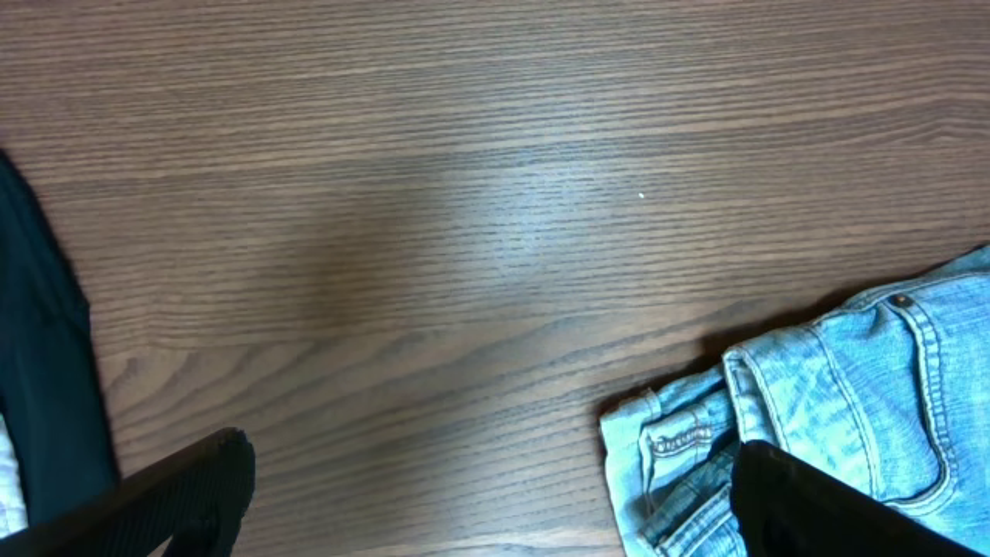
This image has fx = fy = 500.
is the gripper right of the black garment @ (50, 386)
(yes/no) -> Yes.
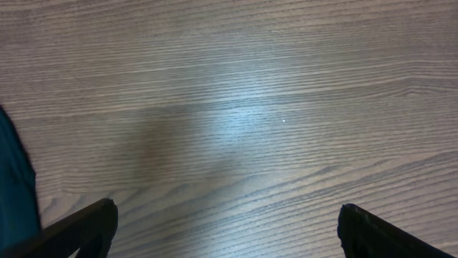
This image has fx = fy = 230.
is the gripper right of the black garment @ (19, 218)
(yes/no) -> Yes.
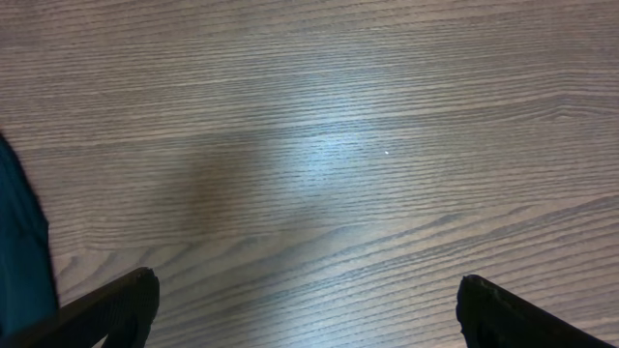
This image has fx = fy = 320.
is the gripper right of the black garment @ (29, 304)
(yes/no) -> Yes.
